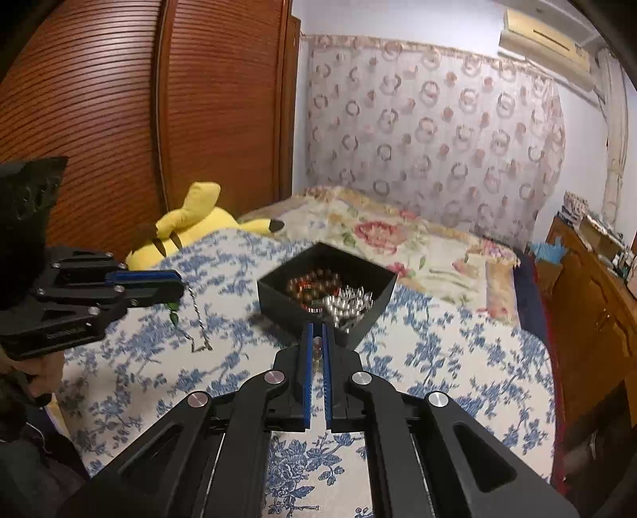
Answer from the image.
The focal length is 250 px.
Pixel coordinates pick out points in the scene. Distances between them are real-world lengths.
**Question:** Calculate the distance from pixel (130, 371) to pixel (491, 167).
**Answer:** Approximately 2.213 m

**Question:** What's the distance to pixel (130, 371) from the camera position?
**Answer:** Approximately 0.213 m

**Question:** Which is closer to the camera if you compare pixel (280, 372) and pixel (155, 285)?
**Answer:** Pixel (280, 372)

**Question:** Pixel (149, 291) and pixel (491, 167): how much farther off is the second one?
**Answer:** Approximately 1.313 m

